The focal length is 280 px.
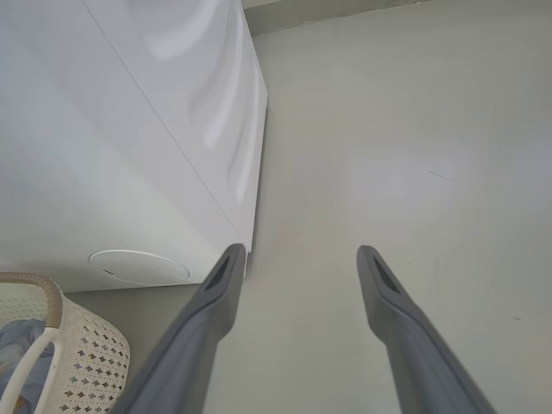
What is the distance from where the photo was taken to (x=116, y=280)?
360 mm

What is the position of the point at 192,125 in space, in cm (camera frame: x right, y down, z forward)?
(-7.5, -7.3, 26.0)

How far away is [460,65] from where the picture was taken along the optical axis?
0.510 m

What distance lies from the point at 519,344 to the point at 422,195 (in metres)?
0.195

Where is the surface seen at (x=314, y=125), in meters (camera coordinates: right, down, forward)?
(0.070, -0.150, 0.518)

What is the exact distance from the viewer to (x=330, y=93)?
0.561 metres

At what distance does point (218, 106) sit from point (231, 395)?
31.4 cm

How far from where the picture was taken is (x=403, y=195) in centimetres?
38.2

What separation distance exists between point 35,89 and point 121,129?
1.71 inches

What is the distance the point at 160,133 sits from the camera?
21.0 cm

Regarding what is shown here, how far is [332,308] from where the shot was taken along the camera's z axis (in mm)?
322

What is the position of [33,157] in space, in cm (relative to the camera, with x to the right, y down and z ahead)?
(-15.1, -3.1, 18.0)

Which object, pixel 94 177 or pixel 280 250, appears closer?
pixel 94 177

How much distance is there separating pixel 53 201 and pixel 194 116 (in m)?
0.130

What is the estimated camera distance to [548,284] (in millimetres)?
273

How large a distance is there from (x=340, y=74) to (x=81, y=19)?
53.3 cm

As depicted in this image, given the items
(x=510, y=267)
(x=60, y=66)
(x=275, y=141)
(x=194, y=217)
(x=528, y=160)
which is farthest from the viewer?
(x=275, y=141)

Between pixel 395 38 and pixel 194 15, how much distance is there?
52.2cm

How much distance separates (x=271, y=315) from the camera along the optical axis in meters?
0.337

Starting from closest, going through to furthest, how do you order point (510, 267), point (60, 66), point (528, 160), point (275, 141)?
point (60, 66) < point (510, 267) < point (528, 160) < point (275, 141)

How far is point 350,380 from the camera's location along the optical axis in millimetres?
277

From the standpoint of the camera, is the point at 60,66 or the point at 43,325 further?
the point at 43,325

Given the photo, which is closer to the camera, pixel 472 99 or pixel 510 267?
pixel 510 267
